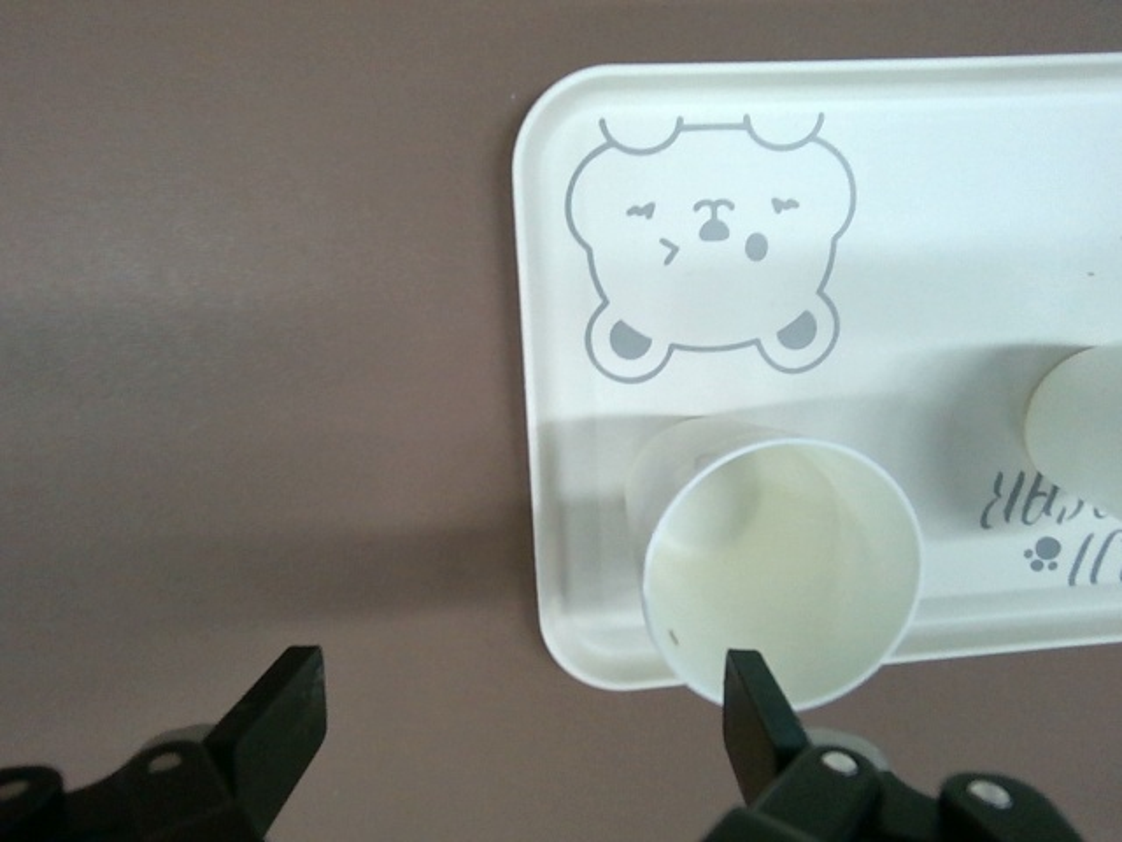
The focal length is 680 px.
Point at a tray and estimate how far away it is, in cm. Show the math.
Location: (851, 253)
Opposite edges: (527, 379), (1049, 367)
Size in the image = √((1049 - 527)² + (379 - 367)²) = 522 px
Real size ≈ 20.1 cm
Depth = focal length · real size / size in the image = 680 · 20.1 / 522 = 26.2 cm
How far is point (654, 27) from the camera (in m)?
0.227
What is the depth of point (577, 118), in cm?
22.7
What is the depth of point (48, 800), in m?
0.100
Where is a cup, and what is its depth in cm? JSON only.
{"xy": [777, 539], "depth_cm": 26.2}
